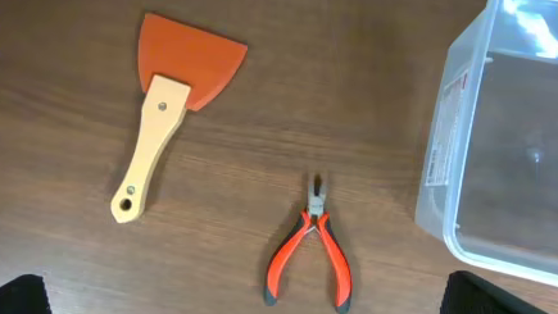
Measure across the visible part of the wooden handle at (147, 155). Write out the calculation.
Real size ≈ 12.6 cm
Edges: (126, 221), (173, 80)
Apparent size = √((173 - 126)² + (221 - 80)²) = 149 px
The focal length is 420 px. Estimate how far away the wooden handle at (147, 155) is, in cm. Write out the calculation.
Depth = focal length × real size / apparent size = 420 × 12.6 / 149 = 35.5 cm
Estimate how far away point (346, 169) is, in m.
0.355
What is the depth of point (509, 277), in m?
0.338
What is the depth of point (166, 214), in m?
0.365
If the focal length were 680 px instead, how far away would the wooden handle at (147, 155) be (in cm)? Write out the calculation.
Depth = focal length × real size / apparent size = 680 × 12.6 / 149 = 57.5 cm
